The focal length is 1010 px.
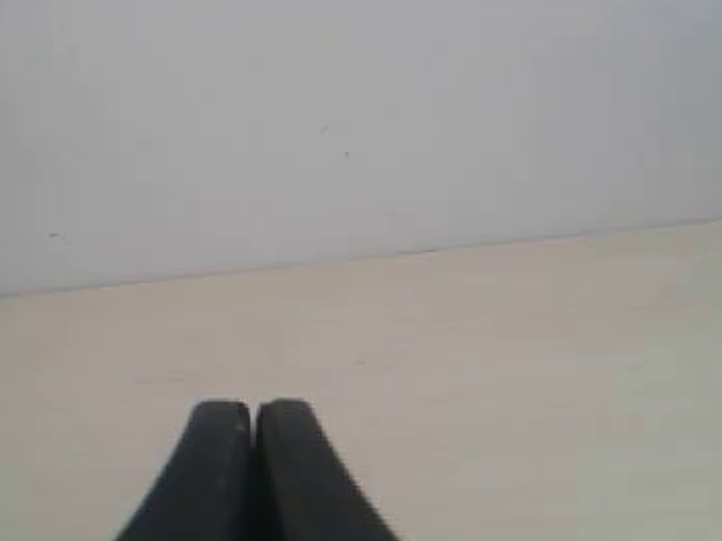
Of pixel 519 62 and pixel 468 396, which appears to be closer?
pixel 468 396

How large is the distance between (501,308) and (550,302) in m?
0.031

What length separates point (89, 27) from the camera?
0.604 meters

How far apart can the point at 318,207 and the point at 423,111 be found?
9.5cm

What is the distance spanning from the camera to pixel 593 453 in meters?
0.507

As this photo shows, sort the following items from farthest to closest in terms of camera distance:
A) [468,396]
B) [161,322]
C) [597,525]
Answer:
[161,322], [468,396], [597,525]

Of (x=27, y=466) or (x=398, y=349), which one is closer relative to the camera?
(x=27, y=466)

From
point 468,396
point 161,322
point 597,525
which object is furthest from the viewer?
point 161,322

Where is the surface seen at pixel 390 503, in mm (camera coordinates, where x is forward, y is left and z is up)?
(475, -13, -105)

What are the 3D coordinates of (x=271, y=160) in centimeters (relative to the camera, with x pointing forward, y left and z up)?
(66.4, 5.9, 7.3)

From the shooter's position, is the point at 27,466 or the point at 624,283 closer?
the point at 27,466

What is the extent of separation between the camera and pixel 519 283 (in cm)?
66.6

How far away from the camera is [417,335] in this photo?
0.612 metres

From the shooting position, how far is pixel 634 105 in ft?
2.246

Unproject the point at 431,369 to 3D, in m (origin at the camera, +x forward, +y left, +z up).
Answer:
(0.577, -0.039, -0.055)

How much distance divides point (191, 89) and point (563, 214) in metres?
0.270

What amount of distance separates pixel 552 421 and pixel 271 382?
5.94 inches

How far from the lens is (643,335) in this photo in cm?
60.6

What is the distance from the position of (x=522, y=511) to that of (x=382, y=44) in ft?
1.005

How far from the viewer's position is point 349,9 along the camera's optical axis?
625mm

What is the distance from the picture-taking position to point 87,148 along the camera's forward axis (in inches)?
25.20

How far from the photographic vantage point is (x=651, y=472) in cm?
49.3

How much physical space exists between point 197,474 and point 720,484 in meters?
0.431
